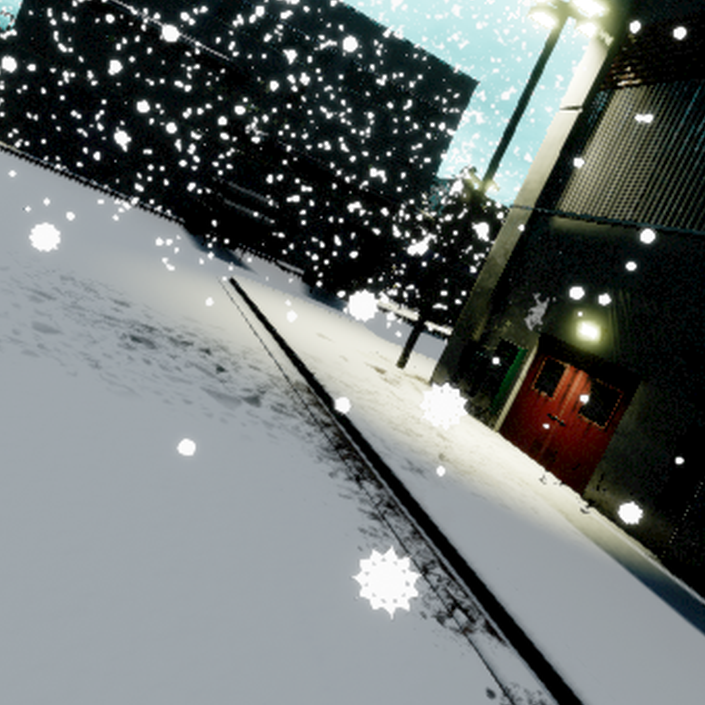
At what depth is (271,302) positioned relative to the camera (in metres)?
19.2

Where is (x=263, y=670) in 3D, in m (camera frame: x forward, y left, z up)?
(4.17, 0.57, -1.96)

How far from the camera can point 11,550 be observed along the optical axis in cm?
413

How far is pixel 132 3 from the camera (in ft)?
112

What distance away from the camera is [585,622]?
655 centimetres

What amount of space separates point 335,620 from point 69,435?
2.90 metres

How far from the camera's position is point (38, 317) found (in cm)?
896

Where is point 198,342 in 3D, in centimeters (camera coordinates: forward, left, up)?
(1174, 277, 20)

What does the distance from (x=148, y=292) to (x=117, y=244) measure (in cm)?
566

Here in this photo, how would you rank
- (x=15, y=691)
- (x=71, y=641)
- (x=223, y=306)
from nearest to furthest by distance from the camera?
(x=15, y=691), (x=71, y=641), (x=223, y=306)

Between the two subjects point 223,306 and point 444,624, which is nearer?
point 444,624

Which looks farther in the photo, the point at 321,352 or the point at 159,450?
the point at 321,352

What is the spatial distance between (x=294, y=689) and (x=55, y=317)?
22.9 feet

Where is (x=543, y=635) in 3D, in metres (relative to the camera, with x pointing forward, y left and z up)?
(5.75, -1.58, -2.35)

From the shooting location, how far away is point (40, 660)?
3.41 m

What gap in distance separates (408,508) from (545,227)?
964 cm

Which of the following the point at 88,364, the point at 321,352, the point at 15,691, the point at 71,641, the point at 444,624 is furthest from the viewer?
the point at 321,352

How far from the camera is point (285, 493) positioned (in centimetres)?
698

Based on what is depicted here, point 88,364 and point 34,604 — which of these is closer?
point 34,604

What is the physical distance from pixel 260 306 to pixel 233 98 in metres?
24.4

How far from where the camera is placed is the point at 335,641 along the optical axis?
480 centimetres

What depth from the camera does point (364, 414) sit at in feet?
35.3

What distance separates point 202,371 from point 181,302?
5049mm
